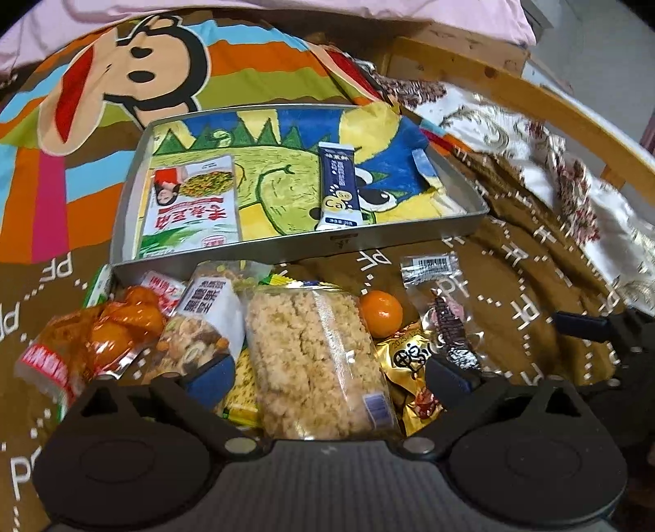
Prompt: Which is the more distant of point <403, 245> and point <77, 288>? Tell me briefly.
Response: Point <403, 245> sits farther back.

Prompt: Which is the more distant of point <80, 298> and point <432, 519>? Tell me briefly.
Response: Point <80, 298> sits farther back.

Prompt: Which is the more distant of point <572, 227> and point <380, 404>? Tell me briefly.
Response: Point <572, 227> sits farther back.

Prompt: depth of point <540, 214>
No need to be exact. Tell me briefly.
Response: Around 32 cm.

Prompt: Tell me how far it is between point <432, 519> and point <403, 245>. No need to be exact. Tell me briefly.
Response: Close to 26 cm.

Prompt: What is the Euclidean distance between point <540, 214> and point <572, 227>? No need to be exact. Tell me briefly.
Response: Looks like 5 cm.

